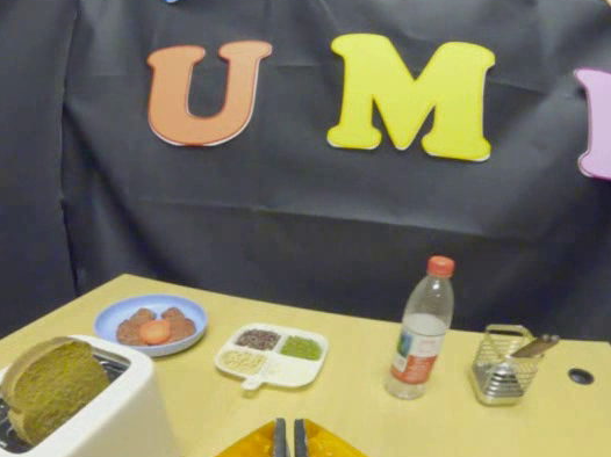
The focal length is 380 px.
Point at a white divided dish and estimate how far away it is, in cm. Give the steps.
Pixel: (273, 355)
Opposite edges: (218, 357), (325, 357)
Span in the image = 325 - 218 = 107 px
True span ~ 16.6 cm
Depth = focal length * true span / span in the image = 380 * 16.6 / 107 = 59.0 cm
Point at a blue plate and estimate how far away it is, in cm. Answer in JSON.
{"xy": [151, 324], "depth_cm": 59.7}
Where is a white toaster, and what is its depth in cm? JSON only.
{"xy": [76, 455], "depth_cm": 16.9}
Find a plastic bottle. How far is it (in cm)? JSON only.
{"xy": [422, 331], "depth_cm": 45.7}
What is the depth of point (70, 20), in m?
0.67
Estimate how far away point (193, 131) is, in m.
0.81
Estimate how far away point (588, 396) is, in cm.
44.9
